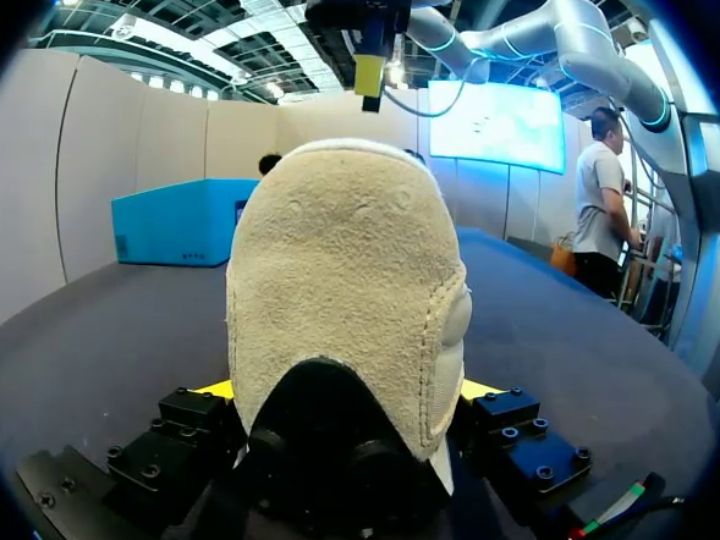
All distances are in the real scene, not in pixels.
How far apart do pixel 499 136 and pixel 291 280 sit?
2.021 m

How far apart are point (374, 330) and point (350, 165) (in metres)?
0.043

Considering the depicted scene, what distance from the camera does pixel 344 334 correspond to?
0.198 feet

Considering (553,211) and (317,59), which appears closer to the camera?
(553,211)

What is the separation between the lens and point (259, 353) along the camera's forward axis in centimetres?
6.5

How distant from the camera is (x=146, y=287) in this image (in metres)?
0.271

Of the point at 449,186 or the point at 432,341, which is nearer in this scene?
the point at 432,341

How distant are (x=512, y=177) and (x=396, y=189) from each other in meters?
2.171

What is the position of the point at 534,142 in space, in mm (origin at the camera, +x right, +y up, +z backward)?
(1261, 927, -1379)

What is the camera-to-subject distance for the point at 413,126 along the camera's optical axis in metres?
1.944

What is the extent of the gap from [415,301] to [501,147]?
1.993m

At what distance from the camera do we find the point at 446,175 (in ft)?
6.231

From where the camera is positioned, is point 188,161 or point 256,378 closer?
point 256,378

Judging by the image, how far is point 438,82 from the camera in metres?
1.560

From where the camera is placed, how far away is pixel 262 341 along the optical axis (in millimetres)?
65

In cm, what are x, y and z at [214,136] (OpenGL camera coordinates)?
(-136.3, 129.1, -193.7)

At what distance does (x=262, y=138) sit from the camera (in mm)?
2270

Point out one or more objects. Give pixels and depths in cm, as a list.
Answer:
- shoe (347, 297): 6.2 cm
